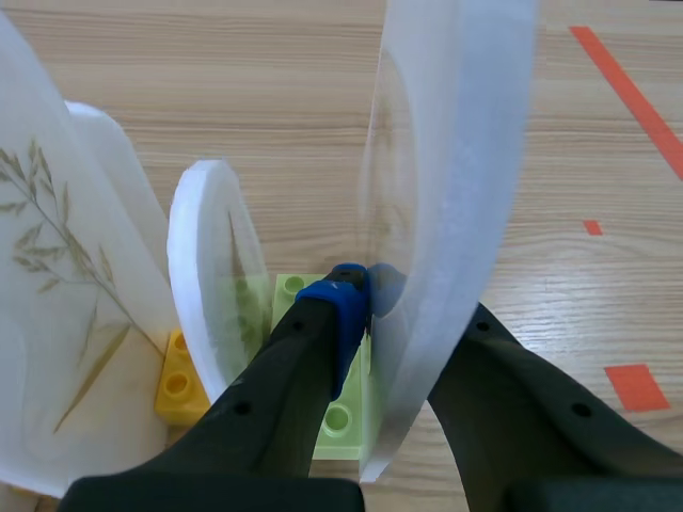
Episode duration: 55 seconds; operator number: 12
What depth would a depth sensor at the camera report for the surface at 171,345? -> 15.9 cm
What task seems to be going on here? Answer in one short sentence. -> The gripper seems to be picking up or placing a white translucent piece.
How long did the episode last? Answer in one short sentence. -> The episode lasted 55 seconds.
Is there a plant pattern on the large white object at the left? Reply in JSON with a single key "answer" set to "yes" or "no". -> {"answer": "yes"}
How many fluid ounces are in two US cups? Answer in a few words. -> 16 fluid ounces
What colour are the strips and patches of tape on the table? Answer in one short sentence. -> The tape on the table is red.
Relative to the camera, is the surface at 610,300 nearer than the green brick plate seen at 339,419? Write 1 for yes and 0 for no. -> 0
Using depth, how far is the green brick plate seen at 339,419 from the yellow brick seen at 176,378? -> 6.2 cm
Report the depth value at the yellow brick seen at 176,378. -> 15.3 cm
